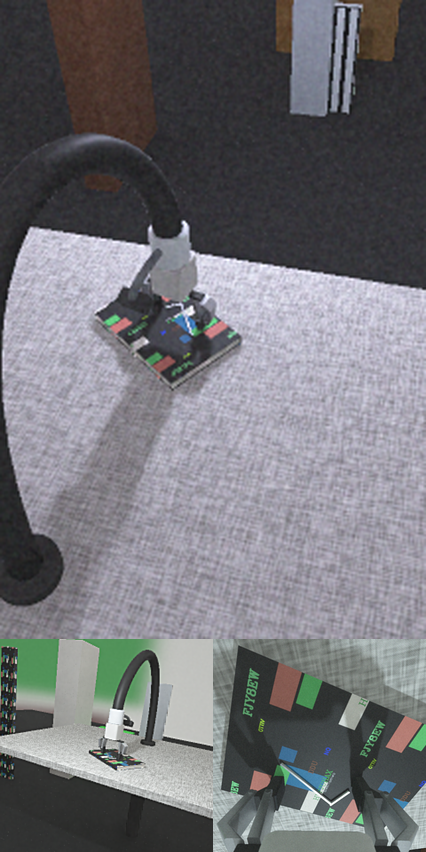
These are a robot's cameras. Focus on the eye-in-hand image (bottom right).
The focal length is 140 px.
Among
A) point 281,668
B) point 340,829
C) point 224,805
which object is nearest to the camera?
point 281,668

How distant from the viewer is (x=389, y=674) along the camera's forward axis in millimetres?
125

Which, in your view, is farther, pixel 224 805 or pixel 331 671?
pixel 224 805

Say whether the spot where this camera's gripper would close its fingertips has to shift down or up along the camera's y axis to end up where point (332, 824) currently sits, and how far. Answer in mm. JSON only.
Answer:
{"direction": "down", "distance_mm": 76}

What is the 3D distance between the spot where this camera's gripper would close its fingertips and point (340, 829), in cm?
11.0

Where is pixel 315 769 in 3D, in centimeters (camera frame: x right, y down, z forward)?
(-0.4, 2.5, 14.6)

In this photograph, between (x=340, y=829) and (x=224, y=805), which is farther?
(x=340, y=829)

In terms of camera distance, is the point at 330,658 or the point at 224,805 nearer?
the point at 330,658

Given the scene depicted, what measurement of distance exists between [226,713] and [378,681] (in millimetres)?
150

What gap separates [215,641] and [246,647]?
0.081 ft

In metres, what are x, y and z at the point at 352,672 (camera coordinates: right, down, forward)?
(0.030, -0.066, 0.124)

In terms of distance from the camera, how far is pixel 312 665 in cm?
12.2

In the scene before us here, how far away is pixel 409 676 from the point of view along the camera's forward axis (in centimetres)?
12.6

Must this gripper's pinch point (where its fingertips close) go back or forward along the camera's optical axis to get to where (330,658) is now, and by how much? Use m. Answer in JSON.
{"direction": "back", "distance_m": 0.032}

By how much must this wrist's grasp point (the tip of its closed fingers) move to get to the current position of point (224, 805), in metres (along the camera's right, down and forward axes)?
(-0.128, 0.040, 0.036)

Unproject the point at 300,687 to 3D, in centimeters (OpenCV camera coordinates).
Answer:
(-1.6, -4.8, 11.4)

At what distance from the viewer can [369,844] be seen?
0.067 metres

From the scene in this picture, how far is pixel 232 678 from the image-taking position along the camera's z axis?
0.411ft

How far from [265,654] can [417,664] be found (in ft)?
0.436

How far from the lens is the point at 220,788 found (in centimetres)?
17.6

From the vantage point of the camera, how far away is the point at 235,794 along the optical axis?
0.180m

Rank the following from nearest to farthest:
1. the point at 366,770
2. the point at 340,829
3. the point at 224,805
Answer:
the point at 366,770 < the point at 224,805 < the point at 340,829

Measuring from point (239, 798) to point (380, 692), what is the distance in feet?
0.687

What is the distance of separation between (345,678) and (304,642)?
4.5 cm

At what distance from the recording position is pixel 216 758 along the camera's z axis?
15.8 cm

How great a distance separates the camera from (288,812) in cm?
19.5
